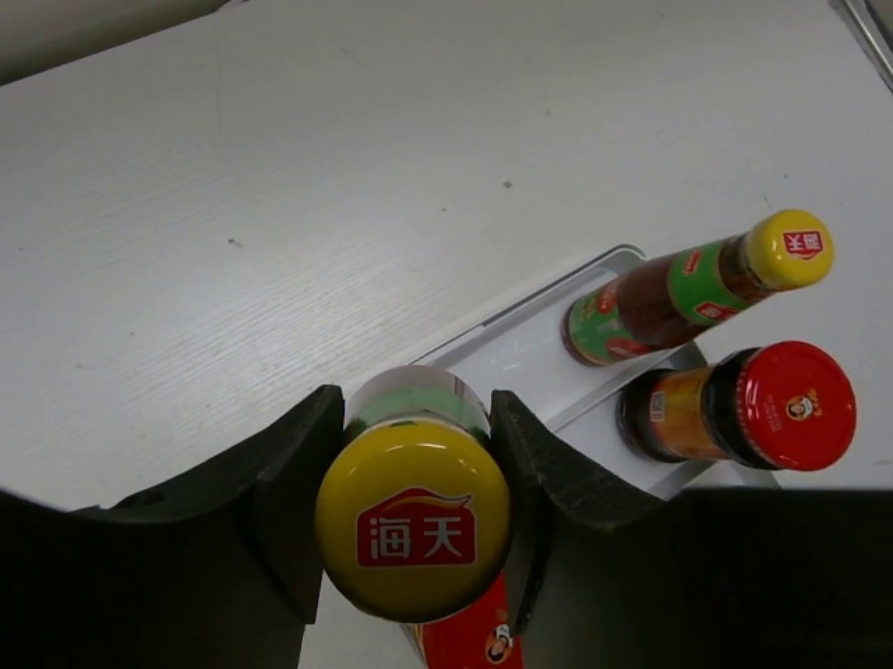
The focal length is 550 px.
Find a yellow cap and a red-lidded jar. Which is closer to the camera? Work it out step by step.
Yellow cap: pixel (410, 516), depth ≈ 8.7 cm
Red-lidded jar: pixel (773, 407), depth ≈ 27.0 cm
Comparison: 8.7 < 27.0
Answer: yellow cap
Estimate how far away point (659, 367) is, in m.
0.41
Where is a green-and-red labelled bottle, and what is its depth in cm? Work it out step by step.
Location: (659, 305)
Edge pixels: (683, 251), (711, 326)
Span in the image = √((711 − 683)² + (326 − 251)²) = 80 px
Actual span ≈ 4.1 cm
Distance = focal length × actual span ÷ span in the image = 550 × 4.1 ÷ 80 = 28.2 cm
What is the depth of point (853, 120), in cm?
49.2
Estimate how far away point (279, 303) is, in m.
0.38
